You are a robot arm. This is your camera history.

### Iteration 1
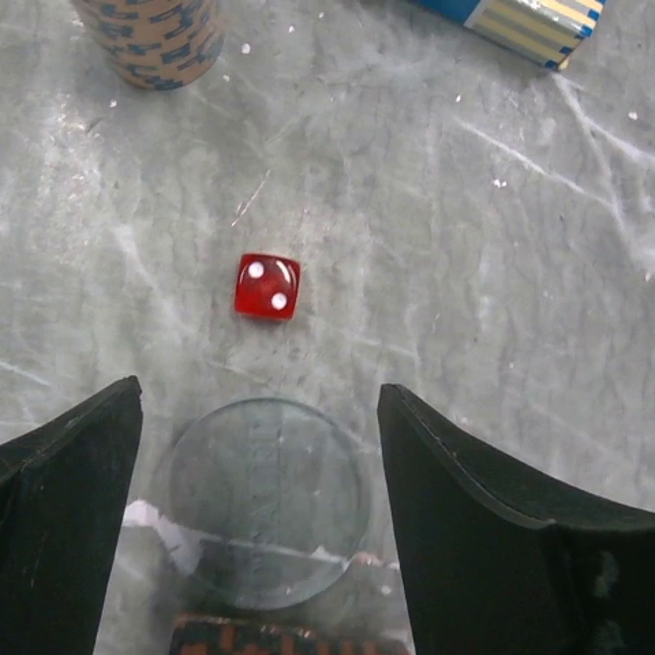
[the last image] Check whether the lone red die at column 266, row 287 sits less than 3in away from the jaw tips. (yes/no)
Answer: Yes

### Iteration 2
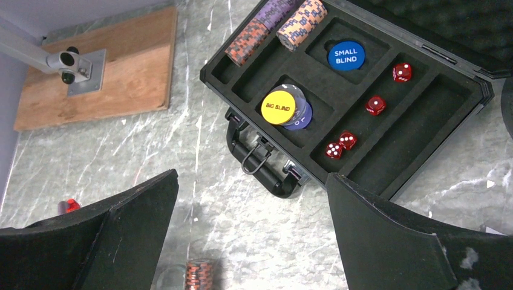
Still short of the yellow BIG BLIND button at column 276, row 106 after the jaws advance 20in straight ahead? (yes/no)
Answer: No

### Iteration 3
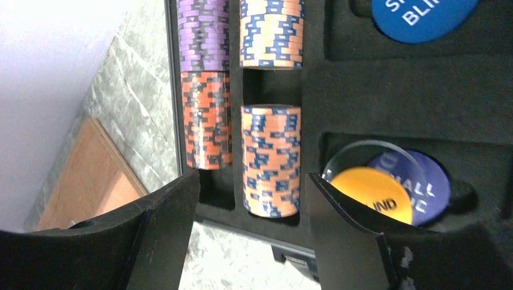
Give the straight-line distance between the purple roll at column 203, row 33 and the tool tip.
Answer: 3.8in
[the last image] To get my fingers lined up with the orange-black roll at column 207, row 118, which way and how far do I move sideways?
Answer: Left: 1.2in
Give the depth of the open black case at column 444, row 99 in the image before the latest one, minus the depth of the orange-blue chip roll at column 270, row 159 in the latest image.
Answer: 6.2in
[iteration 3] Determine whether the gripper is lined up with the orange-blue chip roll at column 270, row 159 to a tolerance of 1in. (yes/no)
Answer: Yes
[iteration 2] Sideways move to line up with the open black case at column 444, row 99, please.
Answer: Right: 9.0in
